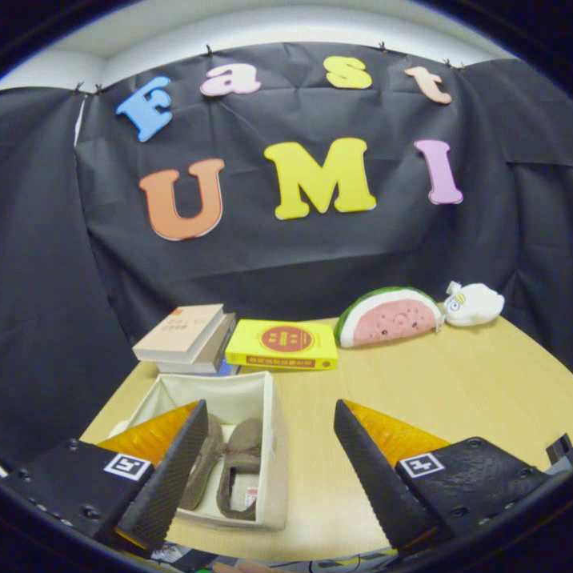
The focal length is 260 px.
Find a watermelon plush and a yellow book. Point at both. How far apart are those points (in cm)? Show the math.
Watermelon plush: at (390, 318), depth ≈ 61.9 cm
Yellow book: at (283, 345), depth ≈ 61.8 cm
Offset in the image plane ≈ 28.4 cm
Depth offset = 61.9 − 61.8 = 0.1 cm
Total distance = √(offset in the image plane² + depth offset²) = √(28.4² + 0.1²) = 28.4 cm
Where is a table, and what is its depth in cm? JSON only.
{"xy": [448, 385], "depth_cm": 43.8}
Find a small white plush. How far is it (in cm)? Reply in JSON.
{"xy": [473, 303], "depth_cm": 59.1}
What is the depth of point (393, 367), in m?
0.548
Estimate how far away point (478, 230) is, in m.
0.814
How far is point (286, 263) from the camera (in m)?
0.910
